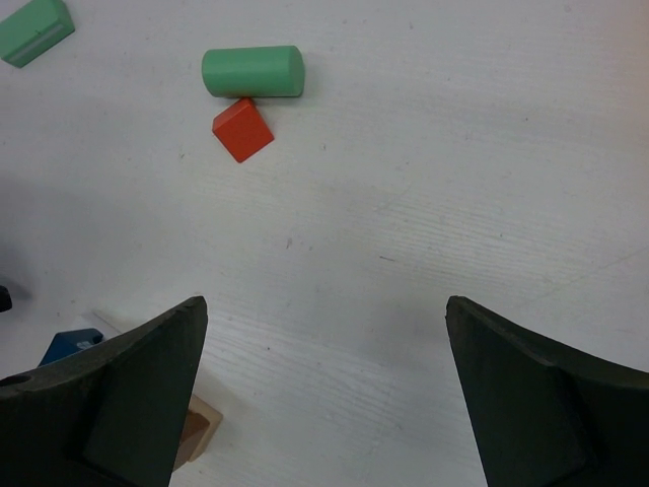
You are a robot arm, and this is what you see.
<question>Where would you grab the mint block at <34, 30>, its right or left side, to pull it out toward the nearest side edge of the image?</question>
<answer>left</answer>
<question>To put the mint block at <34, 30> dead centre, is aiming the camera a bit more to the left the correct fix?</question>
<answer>yes</answer>
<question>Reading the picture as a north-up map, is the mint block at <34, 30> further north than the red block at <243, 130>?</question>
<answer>yes</answer>
